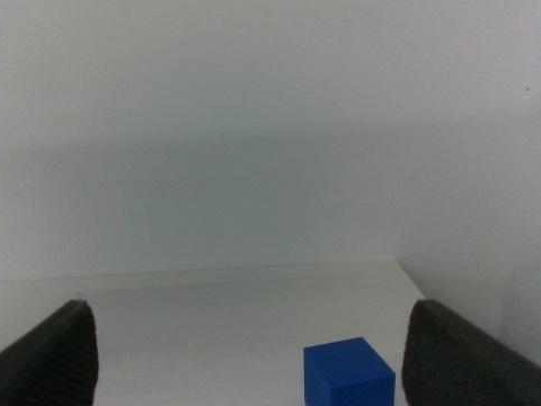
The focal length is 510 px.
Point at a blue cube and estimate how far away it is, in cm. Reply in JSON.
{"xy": [348, 372], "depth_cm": 34.4}
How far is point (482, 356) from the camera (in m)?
0.088
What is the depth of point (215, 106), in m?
0.609
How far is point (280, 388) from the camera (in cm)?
43.9
